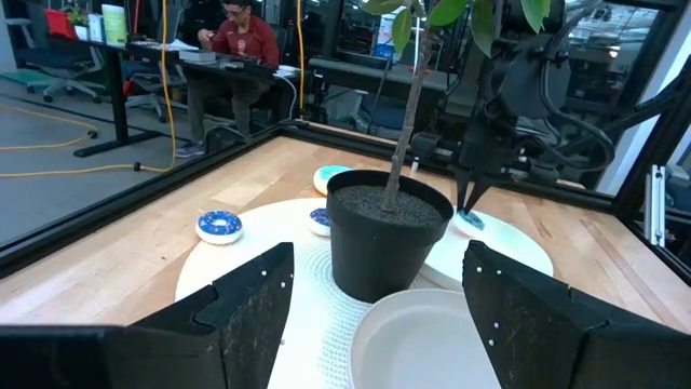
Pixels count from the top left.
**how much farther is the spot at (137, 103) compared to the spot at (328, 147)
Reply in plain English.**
Seen from the camera, the spot at (137, 103) lies further off than the spot at (328, 147) by about 2479 mm.

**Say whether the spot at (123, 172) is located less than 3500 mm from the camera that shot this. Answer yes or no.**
yes

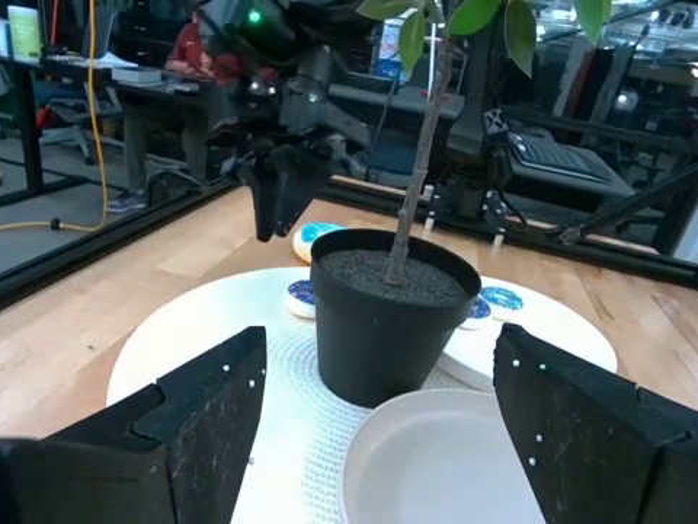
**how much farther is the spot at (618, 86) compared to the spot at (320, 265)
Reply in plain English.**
Seen from the camera, the spot at (618, 86) lies further off than the spot at (320, 265) by about 2942 mm.

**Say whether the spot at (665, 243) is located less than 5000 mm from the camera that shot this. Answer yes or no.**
yes

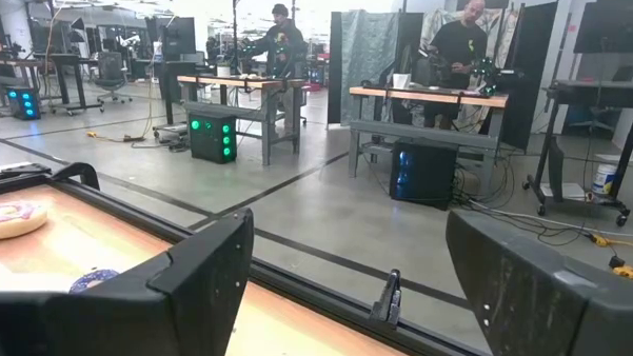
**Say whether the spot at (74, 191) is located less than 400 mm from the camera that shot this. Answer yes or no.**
no

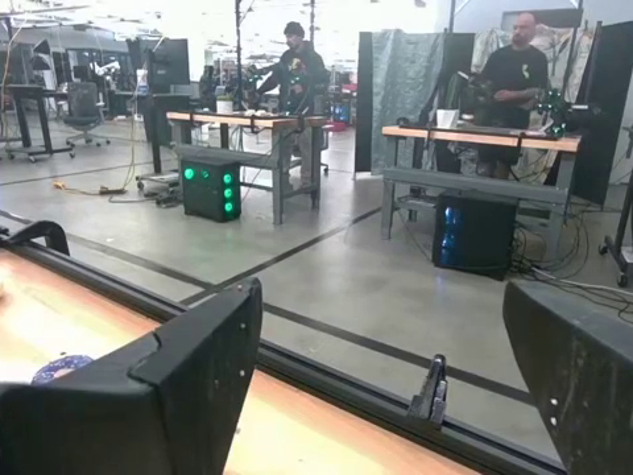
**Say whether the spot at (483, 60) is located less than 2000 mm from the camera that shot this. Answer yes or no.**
no

